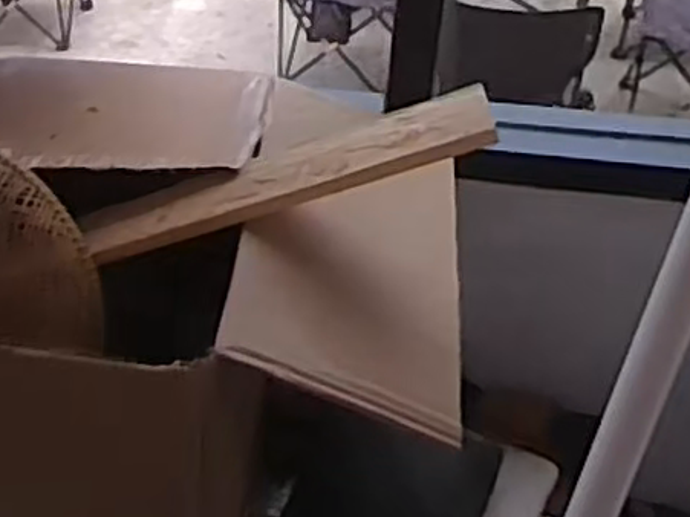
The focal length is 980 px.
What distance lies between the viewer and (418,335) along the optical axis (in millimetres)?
880

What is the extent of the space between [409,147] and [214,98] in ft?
0.824

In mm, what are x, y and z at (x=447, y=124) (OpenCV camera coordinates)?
(84, -116, 865)

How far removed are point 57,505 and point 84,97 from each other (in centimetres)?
46.0

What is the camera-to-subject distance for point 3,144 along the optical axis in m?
0.963

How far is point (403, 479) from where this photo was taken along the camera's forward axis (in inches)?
44.84

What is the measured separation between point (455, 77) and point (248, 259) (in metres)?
1.395

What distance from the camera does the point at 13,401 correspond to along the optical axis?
107.5 cm

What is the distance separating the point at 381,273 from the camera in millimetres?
906

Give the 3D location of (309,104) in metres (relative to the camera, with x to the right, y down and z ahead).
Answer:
(-0.038, -0.161, 1.027)

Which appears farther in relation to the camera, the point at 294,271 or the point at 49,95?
the point at 49,95

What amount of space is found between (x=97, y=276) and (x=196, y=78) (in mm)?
267

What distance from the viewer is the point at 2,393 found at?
106.7 cm

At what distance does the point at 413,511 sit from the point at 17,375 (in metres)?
0.458

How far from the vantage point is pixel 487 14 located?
2.123 meters

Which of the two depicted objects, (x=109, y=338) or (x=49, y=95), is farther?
(x=49, y=95)

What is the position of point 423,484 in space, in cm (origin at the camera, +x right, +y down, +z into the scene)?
(7.7, 24.2, 113.2)

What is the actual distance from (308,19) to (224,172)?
6.326 ft

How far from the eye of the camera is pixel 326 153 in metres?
0.887

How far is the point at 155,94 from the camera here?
1025mm
